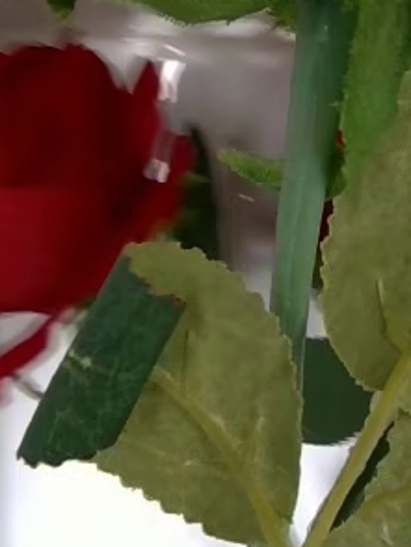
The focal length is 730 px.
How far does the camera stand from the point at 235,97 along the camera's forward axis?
0.262 m

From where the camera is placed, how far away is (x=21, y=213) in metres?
0.213

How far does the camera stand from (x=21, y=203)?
212 millimetres

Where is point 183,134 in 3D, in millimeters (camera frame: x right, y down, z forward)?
(-8, -48, 253)

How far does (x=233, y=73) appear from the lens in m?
0.260

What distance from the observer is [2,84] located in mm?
217

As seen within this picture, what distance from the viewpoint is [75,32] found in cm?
24.3

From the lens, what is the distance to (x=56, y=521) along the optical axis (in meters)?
0.280

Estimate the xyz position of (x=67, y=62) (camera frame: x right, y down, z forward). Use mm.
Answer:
(-41, -63, 218)

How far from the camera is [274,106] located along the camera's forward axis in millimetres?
267

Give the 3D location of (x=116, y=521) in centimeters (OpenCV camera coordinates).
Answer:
(-3.4, 9.5, 28.5)

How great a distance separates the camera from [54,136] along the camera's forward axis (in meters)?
0.217
